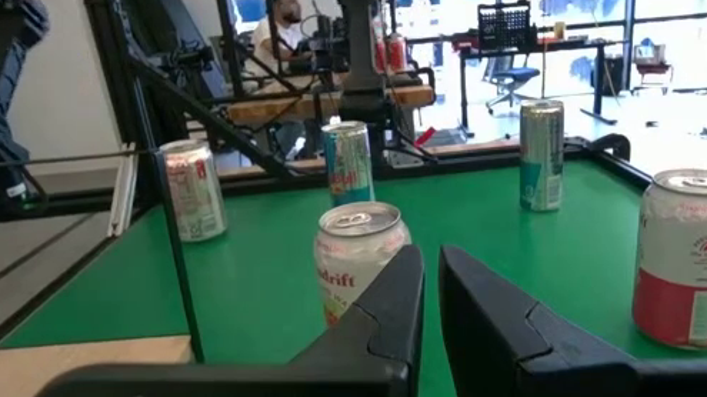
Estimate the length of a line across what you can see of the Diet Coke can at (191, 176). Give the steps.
Physical span ≈ 12.9 cm
Opposite edges: (184, 140), (205, 238)
Apparent span = √((205 − 184)² + (238 − 140)²) = 100 px
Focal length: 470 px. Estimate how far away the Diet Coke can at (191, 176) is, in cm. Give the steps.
Distance = focal length × physical span / apparent span = 470 × 12.9 / 100 = 60.6 cm
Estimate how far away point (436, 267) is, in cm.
49.7
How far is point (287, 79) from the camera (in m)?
2.010
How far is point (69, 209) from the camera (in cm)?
67.6
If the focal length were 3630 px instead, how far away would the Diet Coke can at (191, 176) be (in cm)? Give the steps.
Distance = focal length × physical span / apparent span = 3630 × 12.9 / 100 = 468.3 cm
